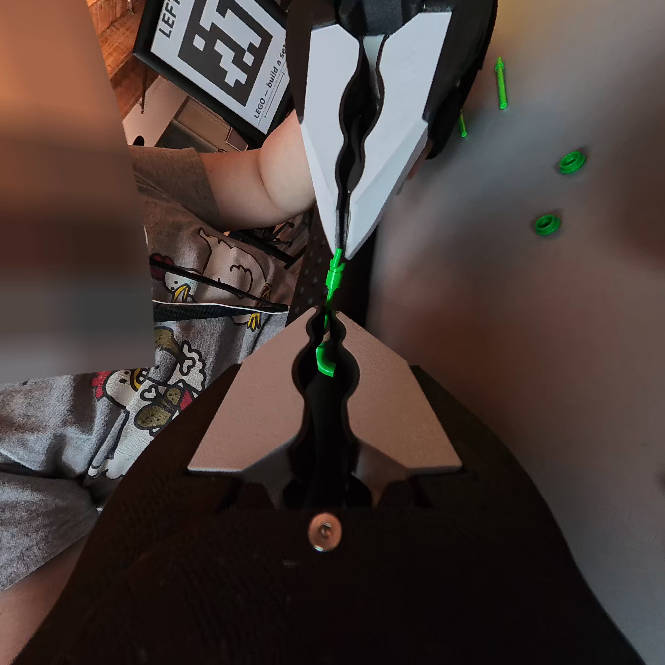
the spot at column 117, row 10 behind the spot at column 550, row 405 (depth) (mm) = 4409
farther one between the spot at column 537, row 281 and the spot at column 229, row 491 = spot at column 537, row 281
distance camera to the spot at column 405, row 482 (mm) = 61
